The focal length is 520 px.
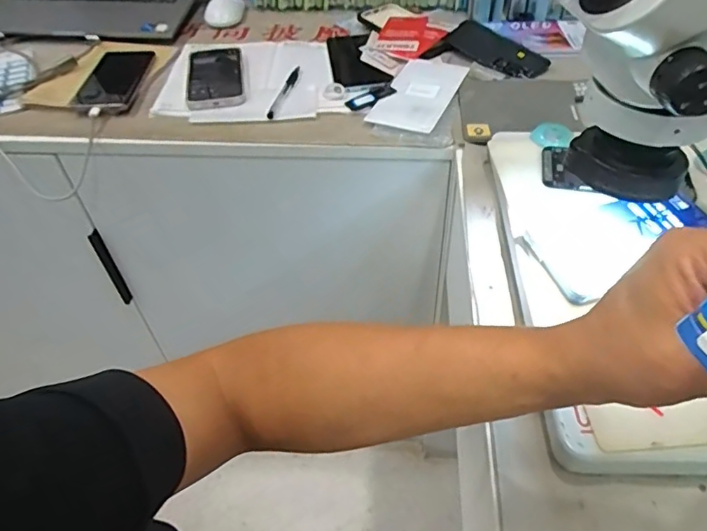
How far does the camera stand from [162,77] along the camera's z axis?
756 mm

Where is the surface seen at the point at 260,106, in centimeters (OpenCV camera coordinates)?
(-11.6, -20.0, 66.5)

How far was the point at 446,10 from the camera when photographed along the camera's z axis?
0.873 m

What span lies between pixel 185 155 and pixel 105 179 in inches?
4.90

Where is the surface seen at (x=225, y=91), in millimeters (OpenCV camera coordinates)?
(-169, -231, 704)

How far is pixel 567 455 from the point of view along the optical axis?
0.327 m

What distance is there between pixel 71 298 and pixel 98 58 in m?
0.373

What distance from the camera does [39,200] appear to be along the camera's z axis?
0.738 m

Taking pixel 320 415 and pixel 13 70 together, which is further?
pixel 13 70

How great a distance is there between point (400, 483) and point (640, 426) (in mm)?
911

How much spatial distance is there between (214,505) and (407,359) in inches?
40.19

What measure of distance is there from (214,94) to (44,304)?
0.456 metres

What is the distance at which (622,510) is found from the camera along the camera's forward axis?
12.45 inches

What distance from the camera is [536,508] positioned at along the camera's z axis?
0.322 meters

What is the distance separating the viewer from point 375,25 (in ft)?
2.701

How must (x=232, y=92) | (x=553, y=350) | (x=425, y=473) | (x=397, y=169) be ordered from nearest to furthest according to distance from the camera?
1. (x=553, y=350)
2. (x=397, y=169)
3. (x=232, y=92)
4. (x=425, y=473)

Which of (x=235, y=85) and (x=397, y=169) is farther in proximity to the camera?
(x=235, y=85)

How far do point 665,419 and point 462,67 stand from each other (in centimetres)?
52.5

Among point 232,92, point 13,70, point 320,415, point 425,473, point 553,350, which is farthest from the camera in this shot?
point 425,473

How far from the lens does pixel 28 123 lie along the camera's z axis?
72.2 centimetres

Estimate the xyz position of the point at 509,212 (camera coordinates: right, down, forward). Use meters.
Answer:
(0.145, -0.049, 0.472)

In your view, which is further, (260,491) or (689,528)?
(260,491)

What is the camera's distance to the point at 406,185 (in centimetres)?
64.7
